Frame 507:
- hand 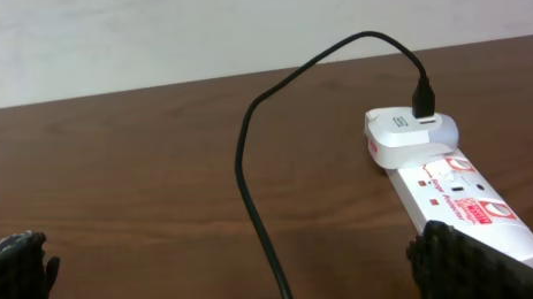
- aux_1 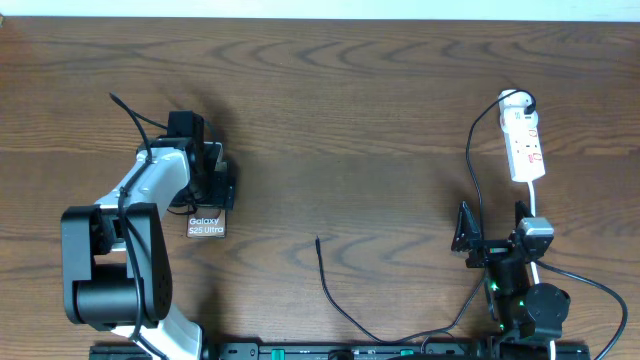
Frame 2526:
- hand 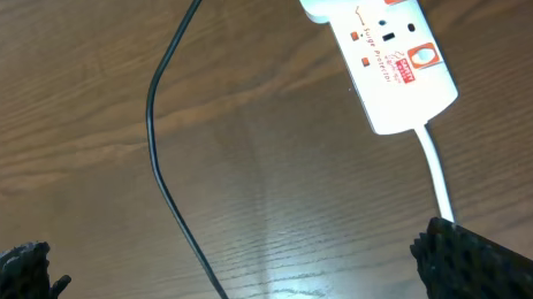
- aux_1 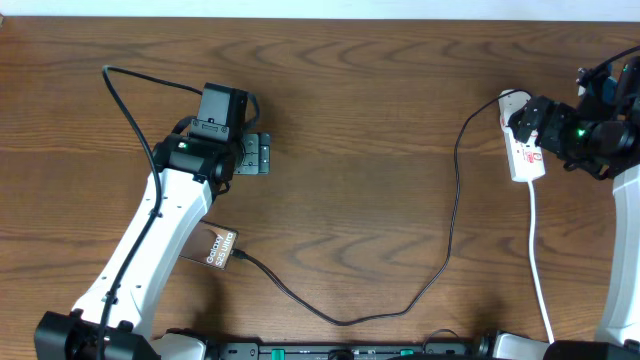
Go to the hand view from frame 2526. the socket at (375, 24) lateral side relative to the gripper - Right
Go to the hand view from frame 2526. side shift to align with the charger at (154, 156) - Left: 0.066 metres
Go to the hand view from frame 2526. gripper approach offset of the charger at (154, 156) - 0.252 metres
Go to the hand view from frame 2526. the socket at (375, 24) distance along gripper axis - 0.224 metres
